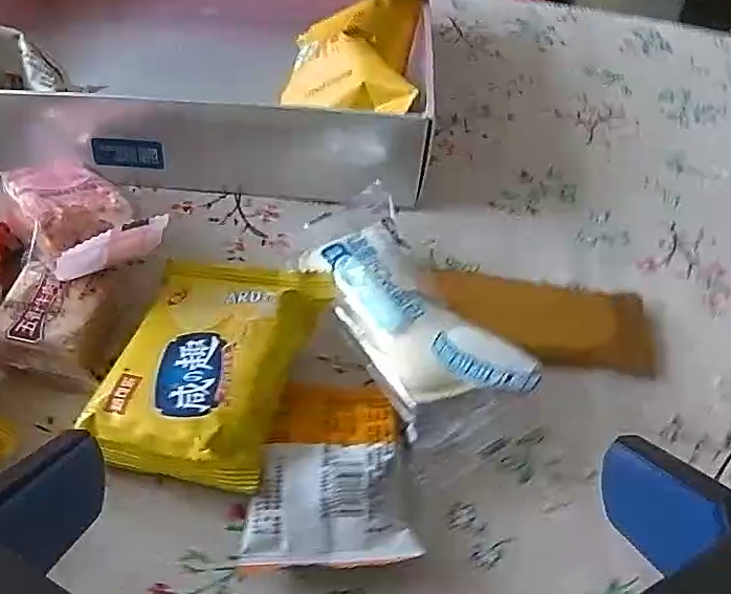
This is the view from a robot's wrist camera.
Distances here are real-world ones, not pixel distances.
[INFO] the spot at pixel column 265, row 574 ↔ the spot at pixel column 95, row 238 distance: 11.7 cm
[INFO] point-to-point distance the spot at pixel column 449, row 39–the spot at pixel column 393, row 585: 33.8 cm
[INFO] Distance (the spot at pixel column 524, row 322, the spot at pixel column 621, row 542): 8.9 cm
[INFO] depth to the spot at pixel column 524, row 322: 27.9 cm
